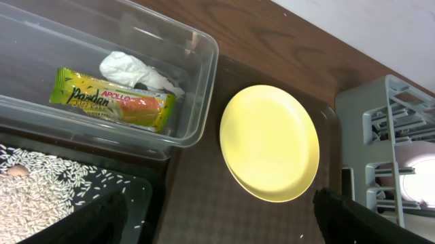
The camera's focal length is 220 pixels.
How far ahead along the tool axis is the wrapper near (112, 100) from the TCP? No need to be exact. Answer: 0.18 meters in the pointing direction.
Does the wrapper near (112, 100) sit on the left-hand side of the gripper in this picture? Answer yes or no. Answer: Yes
